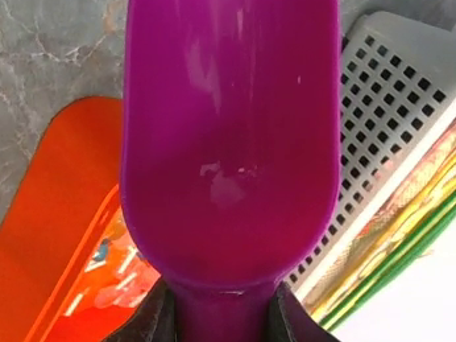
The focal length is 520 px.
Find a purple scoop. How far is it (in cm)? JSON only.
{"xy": [229, 94], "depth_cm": 12.2}
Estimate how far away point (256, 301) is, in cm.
12.5
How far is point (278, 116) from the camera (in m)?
0.123
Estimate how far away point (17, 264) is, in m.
0.267
